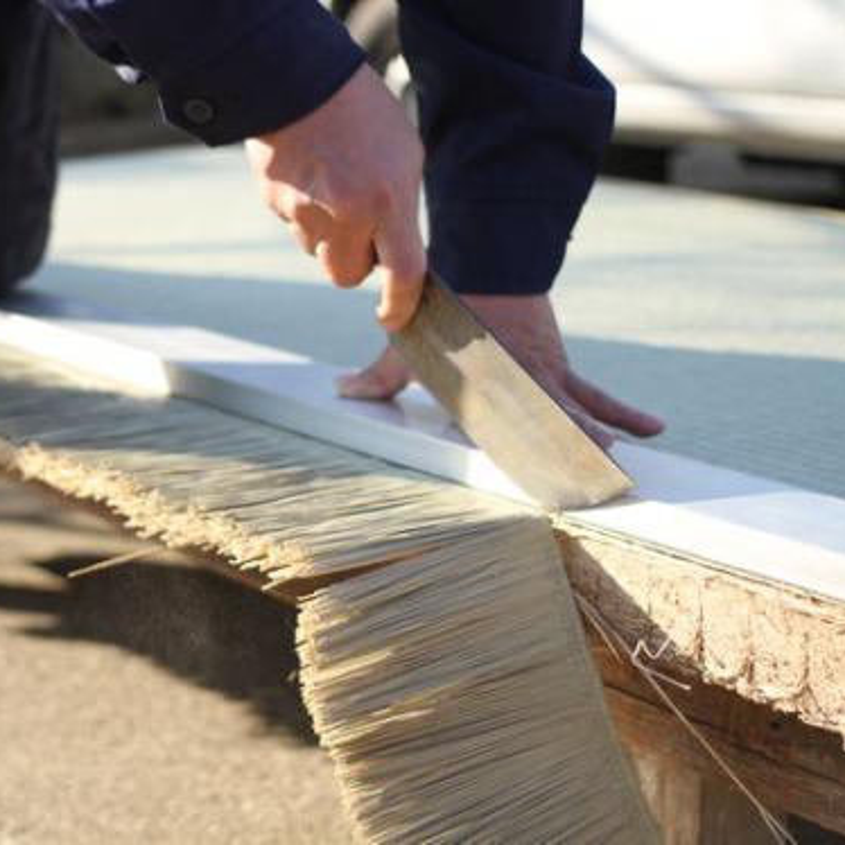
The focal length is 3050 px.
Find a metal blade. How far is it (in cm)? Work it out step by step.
Location: (504, 405)
Opposite edges: (416, 312), (599, 502)
Size in pixels = sqrt((599 - 416)^2 + (502 - 312)^2) = 264 px
Real size ≈ 15.0 cm
Depth = focal length * real size / size in pixels = 3050 * 15.0 / 264 = 173.3 cm
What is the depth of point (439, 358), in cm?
175.4
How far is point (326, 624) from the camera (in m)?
1.664
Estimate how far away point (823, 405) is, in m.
1.986
